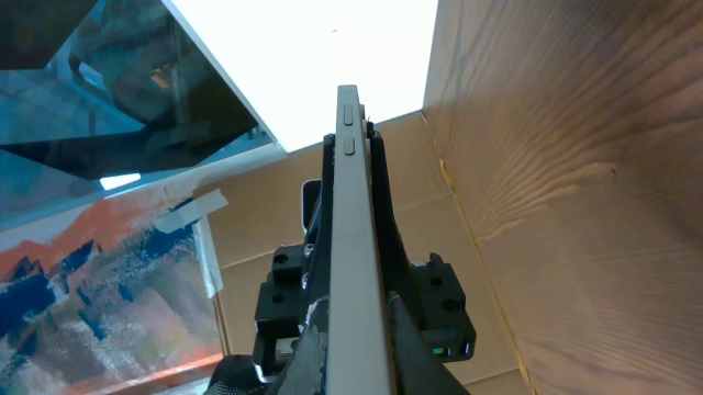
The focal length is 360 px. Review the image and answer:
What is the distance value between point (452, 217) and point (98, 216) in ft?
2.79

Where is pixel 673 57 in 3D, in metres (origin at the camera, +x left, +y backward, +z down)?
(-0.194, -0.211, -0.083)

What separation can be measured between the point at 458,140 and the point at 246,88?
38.9cm

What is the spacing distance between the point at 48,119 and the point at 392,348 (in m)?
0.81

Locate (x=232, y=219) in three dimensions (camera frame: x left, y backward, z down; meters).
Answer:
(0.267, -0.820, 0.055)

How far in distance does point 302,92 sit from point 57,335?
0.80m

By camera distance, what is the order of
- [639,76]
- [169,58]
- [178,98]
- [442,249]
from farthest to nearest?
[442,249] > [178,98] > [169,58] > [639,76]

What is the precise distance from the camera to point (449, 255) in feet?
2.43

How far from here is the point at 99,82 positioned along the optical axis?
58.8cm

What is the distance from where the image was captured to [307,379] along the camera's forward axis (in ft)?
0.21

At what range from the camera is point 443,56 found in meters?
0.59

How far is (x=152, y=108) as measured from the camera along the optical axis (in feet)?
2.21

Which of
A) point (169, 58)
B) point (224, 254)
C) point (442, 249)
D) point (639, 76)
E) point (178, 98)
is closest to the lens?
point (639, 76)

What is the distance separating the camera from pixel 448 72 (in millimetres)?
588

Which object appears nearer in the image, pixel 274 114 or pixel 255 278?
pixel 274 114

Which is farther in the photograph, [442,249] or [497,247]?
[442,249]

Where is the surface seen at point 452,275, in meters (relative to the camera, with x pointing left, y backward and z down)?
(-0.054, -0.184, 0.041)

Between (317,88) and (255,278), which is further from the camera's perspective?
(255,278)

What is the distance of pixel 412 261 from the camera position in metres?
0.75

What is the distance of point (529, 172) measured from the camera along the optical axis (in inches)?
16.66

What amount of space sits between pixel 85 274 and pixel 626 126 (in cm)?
105.1

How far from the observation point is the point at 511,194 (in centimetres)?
49.5

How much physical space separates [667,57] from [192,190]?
860 mm
